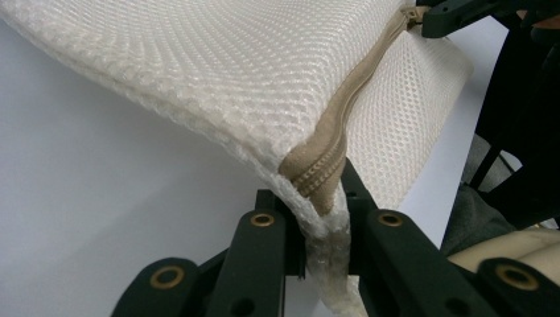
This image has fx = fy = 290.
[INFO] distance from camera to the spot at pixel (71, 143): 105 mm
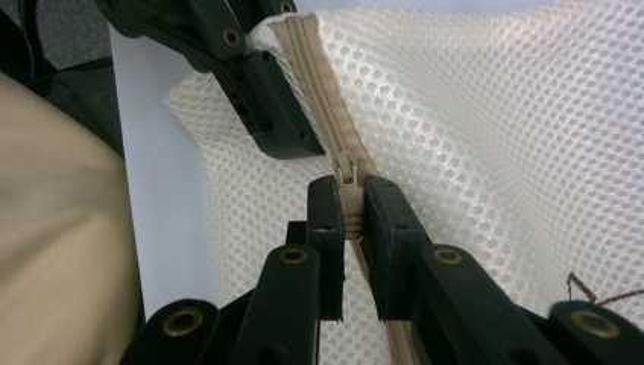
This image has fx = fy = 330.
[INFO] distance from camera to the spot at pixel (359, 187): 96 mm
